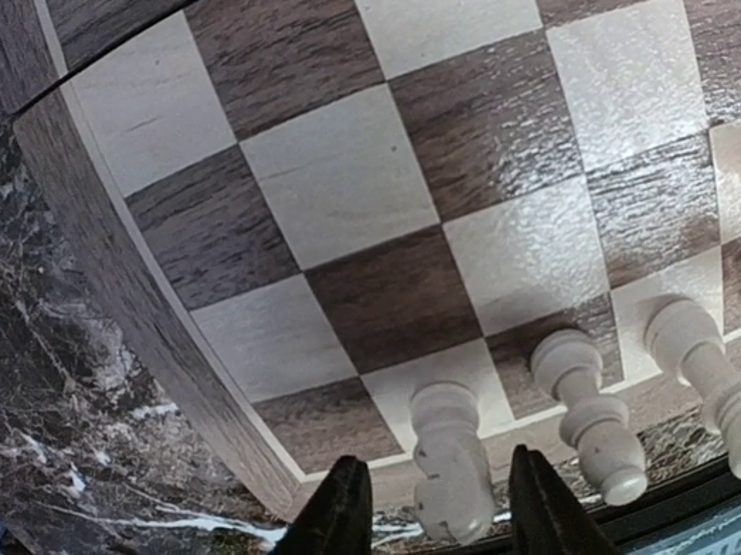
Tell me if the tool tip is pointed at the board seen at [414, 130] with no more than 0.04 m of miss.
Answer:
nope
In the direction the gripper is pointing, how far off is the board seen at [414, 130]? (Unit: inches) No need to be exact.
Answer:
Approx. 1 in.
